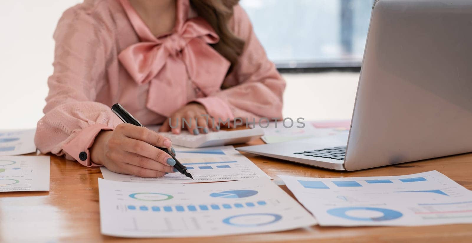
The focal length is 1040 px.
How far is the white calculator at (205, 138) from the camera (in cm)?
216.2
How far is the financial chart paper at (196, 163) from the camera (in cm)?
192.3
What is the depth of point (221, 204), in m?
1.655
